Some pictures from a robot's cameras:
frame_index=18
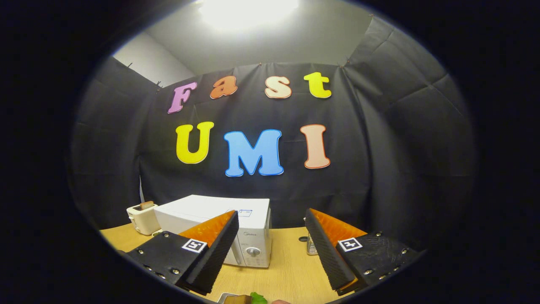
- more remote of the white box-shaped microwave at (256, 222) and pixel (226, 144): pixel (226, 144)
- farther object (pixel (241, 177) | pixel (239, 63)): pixel (239, 63)
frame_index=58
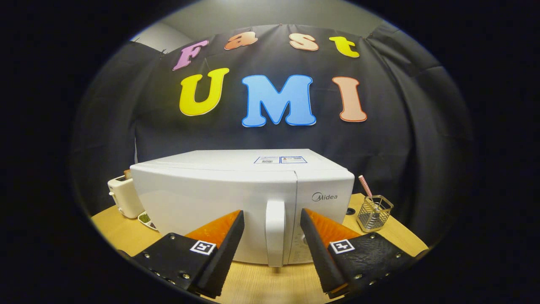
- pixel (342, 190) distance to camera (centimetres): 14.5
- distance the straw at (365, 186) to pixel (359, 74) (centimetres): 67.2
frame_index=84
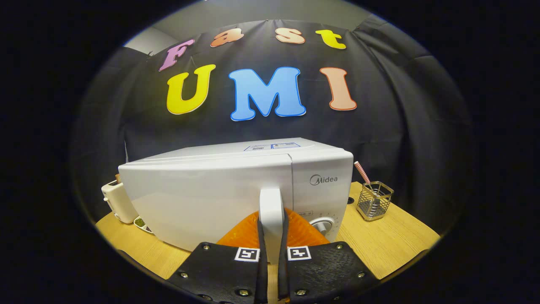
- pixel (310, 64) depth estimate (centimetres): 52.5
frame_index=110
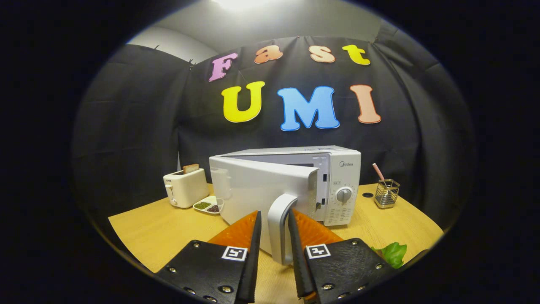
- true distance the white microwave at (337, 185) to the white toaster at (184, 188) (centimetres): 57.7
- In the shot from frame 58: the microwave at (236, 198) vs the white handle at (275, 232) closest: white handle
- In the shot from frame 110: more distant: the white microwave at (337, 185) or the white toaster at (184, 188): white toaster
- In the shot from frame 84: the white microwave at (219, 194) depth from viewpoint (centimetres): 13.1
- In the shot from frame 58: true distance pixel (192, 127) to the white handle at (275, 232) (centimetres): 70.6
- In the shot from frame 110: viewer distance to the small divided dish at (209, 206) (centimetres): 52.1
